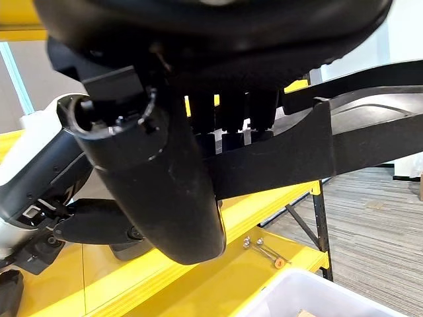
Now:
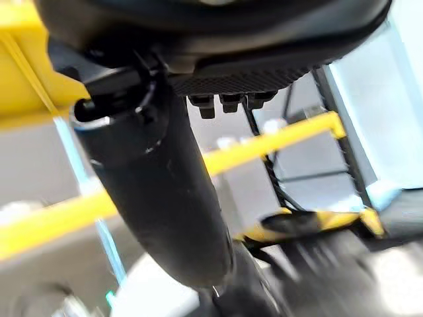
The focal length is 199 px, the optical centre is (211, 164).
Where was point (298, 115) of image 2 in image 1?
hidden
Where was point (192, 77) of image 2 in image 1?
on the gripper
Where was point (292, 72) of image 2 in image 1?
on the gripper
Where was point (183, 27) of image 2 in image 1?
on the gripper
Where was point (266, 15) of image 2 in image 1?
on the gripper
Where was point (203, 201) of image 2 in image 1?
on the gripper
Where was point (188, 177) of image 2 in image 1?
on the gripper
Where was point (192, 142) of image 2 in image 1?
on the gripper
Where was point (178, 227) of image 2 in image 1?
on the gripper
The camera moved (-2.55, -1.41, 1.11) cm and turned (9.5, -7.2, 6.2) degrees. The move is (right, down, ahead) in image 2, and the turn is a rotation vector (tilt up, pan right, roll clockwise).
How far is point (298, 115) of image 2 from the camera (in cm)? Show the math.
Match in image 1: hidden, so can't triangulate
Estimated depth ≈ 78.2 cm
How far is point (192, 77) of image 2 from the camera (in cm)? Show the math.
Match in image 1: it moves with the camera, so can't triangulate
Estimated depth ≈ 5.5 cm
